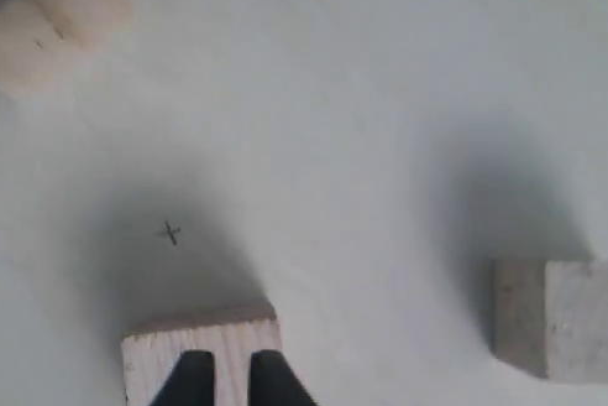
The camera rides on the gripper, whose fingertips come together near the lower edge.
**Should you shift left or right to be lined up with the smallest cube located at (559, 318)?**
From the hand's current position, the smallest cube located at (559, 318) is to the right.

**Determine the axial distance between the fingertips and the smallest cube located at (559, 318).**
Projected onto the approach axis, the distance from the fingertips to the smallest cube located at (559, 318) comes to 6.6 centimetres.

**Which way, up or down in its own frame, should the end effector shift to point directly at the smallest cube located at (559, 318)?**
For pointing at the smallest cube located at (559, 318), the required vertical shift in the end effector's frame is down.

